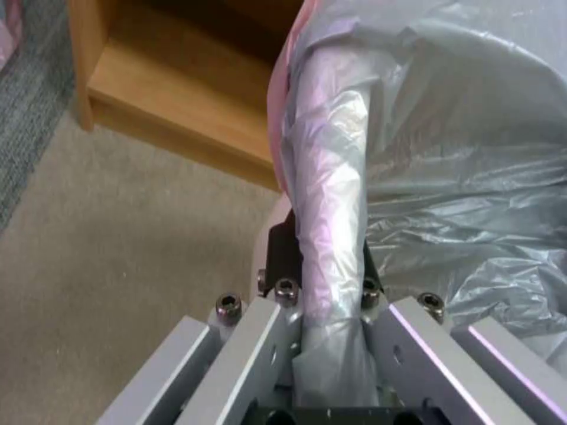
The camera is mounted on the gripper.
The distance between the camera and point (x=58, y=357) comes out to 32.5cm.
Between point (x=58, y=357) and point (x=128, y=139), the distance is 25.2cm.
When point (x=51, y=342) and point (x=202, y=277) are compared by distance to the camera, the closer is point (x=51, y=342).
The photo places point (x=217, y=285) at a depth of 43.9cm.
The vector from point (x=202, y=277) to point (x=51, y=342) has a length of 18.3cm.
Straight-line distance, point (x=205, y=164) to point (x=217, y=285): 16.4cm.
The distance between the lens and point (x=128, y=139) is 46.3cm.
The z-distance from the camera to point (x=65, y=100) is 44.4cm.
